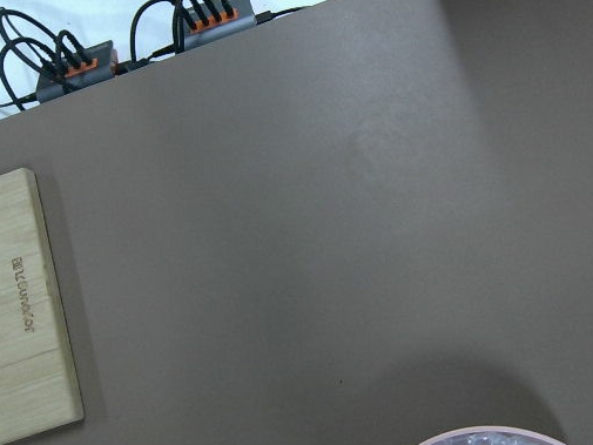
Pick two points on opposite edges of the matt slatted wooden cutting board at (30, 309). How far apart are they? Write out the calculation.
True span ~ 23.9 cm
Edge pixels: (30, 172), (30, 435)
Span in the image = 435 - 172 = 263 px
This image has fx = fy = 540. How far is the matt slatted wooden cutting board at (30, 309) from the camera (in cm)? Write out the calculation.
Depth = focal length * true span / span in the image = 540 * 23.9 / 263 = 49.1 cm
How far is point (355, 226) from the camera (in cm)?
48.2
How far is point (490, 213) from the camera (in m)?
0.47
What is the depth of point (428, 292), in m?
0.47
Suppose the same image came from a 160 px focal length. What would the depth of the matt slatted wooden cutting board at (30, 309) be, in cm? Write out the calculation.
Depth = focal length * true span / span in the image = 160 * 23.9 / 263 = 14.5 cm
